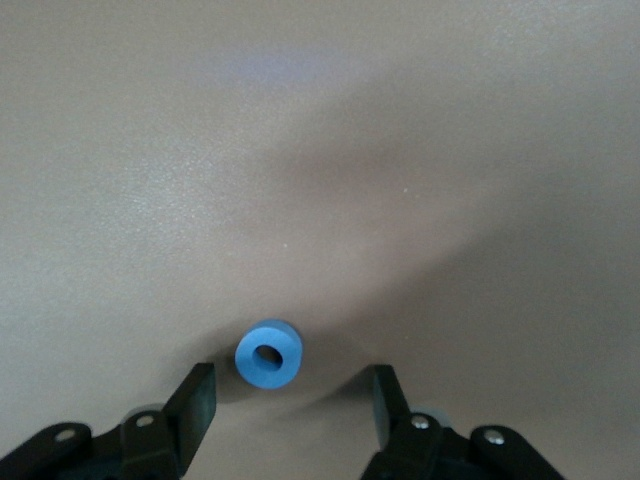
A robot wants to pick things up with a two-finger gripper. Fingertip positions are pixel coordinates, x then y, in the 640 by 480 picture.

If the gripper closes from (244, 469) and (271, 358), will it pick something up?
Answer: No

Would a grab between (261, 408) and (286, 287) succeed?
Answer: Yes

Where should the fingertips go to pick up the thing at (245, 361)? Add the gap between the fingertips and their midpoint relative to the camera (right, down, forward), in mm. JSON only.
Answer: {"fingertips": [[214, 329], [327, 370]], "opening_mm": 46, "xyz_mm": [-20, 42, 150]}

